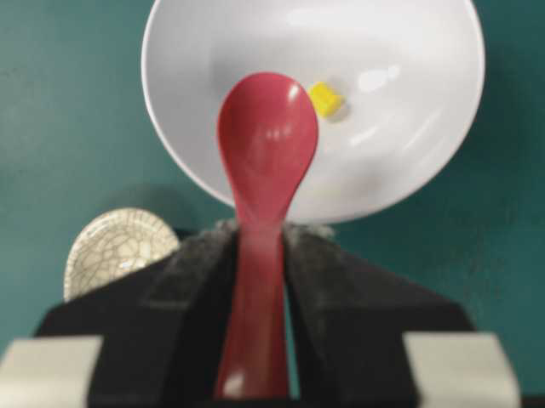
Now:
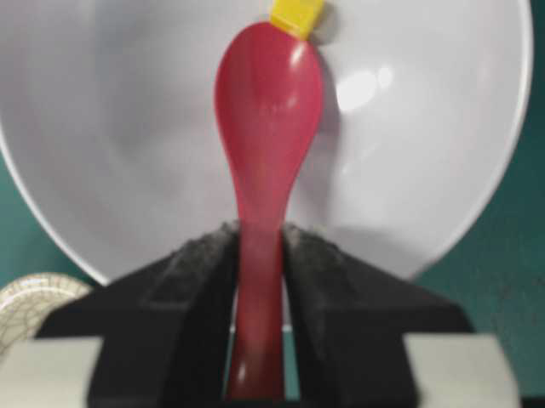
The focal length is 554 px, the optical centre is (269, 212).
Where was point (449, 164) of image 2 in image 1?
[432, 133]
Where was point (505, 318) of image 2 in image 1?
[474, 288]
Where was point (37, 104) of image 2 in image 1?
[164, 71]
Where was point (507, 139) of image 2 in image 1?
[468, 107]
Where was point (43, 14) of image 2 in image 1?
[179, 19]
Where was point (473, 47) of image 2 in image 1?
[447, 62]
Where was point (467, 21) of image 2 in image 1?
[444, 48]
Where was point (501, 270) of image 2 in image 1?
[470, 250]
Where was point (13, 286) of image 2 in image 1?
[105, 217]
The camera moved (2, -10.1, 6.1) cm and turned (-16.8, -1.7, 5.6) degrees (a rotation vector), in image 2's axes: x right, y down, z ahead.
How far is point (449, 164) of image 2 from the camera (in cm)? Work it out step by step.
In image 1: (432, 133)
Lens distortion: small
Corrected for the turn = (432, 133) rotated by (16.8, 1.7, -5.6) degrees = (449, -66)
Disparity in y = -66 - 164 = -230 px
Pixels from centre = -66 - 212 = -278 px
Depth = (focal length × move down - pixels from centre × move ahead) / disparity = (554 × (-10.1) - (-278) × 6.1) / (-230) = (-5595.4 - (-1695.8)) / (-230) = -3899.6 / (-230) = 17.0 cm
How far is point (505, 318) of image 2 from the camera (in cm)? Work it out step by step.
In image 1: (474, 288)
Lens distortion: small
Corrected for the turn = (474, 288) rotated by (16.8, 1.7, -5.6) degrees = (493, 103)
Disparity in y = 103 - 318 = -215 px
Pixels from centre = 103 - 212 = -109 px
Depth = (focal length × move down - pixels from centre × move ahead) / disparity = (554 × (-10.1) - (-109) × 6.1) / (-215) = (-5595.4 - (-664.9)) / (-215) = -4930.5 / (-215) = 22.9 cm
